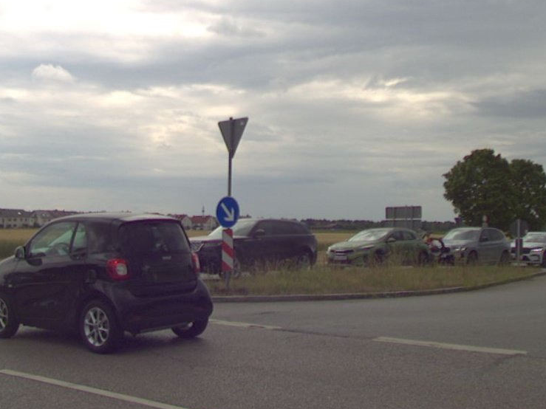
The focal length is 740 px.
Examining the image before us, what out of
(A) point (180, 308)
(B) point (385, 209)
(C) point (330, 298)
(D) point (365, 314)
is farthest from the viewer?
(B) point (385, 209)

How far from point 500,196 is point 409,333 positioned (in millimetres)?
52930

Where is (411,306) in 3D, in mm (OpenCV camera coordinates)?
(2378, 1733, 13279)

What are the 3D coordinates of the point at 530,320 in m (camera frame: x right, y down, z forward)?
(3.58, 1.59, 10.88)

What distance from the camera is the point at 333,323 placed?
34.9 feet

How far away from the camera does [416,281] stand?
1602 centimetres

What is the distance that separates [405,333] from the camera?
31.3 feet

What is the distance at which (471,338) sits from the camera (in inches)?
360

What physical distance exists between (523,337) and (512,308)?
12.7 ft

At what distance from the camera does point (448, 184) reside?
198 feet

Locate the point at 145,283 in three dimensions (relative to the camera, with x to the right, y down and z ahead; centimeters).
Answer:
(-129, 78, 738)

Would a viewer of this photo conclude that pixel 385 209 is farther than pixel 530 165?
No

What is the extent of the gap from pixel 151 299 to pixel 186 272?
455mm

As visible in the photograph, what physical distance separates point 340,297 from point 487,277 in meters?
6.84

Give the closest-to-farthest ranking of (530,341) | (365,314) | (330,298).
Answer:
(530,341)
(365,314)
(330,298)

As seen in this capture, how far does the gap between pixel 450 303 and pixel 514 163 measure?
55415 mm

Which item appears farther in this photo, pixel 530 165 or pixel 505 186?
pixel 530 165

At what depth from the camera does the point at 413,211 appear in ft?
124

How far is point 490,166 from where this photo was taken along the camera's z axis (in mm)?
61192

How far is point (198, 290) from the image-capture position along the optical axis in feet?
24.2

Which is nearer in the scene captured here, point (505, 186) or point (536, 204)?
point (505, 186)

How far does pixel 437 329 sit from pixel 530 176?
196 ft

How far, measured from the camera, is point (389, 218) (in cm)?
3895
